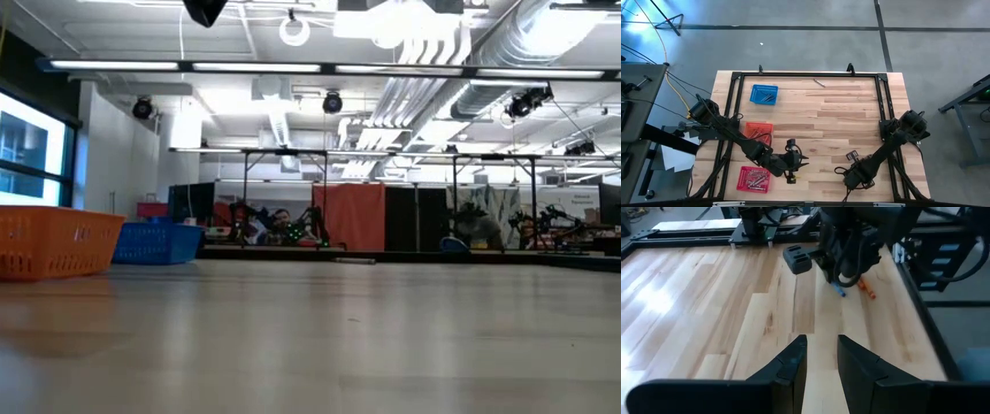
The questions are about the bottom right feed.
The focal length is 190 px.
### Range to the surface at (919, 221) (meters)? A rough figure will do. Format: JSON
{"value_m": 0.51}

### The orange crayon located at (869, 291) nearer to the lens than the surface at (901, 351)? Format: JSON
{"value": false}

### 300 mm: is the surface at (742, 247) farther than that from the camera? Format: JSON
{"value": true}

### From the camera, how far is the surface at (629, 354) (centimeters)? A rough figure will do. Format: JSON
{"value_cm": 31}

